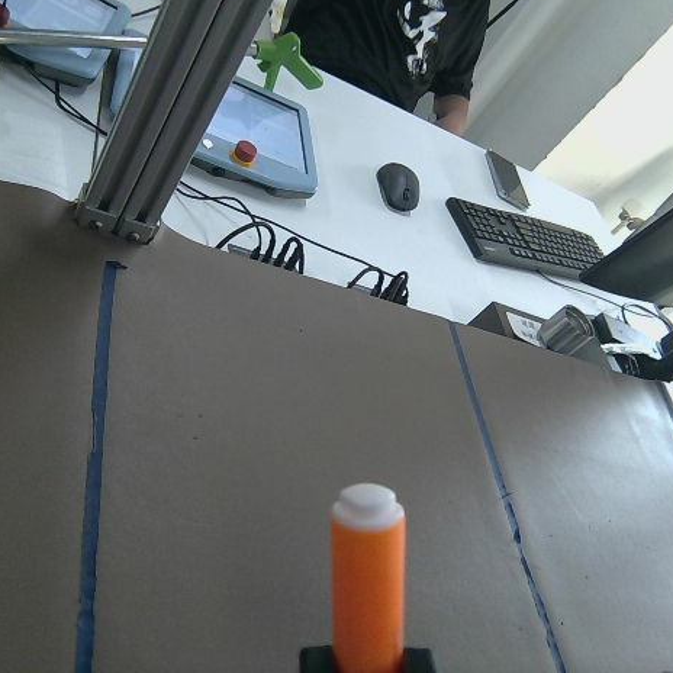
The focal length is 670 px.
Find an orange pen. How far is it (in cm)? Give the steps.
Pixel: (367, 524)
Endpoints: (332, 577), (403, 577)
Span in the image = 403 − 332 = 71 px
Actual span ≈ 1.5 cm
Depth = focal length × actual span / span in the image = 670 × 1.5 / 71 = 14.2 cm
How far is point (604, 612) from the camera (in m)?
0.638
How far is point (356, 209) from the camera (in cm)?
104.1
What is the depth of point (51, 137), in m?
0.778
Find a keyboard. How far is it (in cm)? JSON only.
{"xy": [509, 238], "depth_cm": 123.4}
